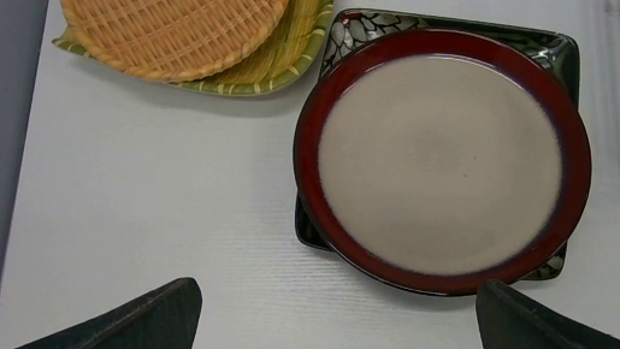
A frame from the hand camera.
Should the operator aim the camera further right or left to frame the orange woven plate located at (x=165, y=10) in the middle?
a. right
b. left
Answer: b. left
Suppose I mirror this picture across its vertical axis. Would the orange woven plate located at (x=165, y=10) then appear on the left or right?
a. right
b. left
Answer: a. right
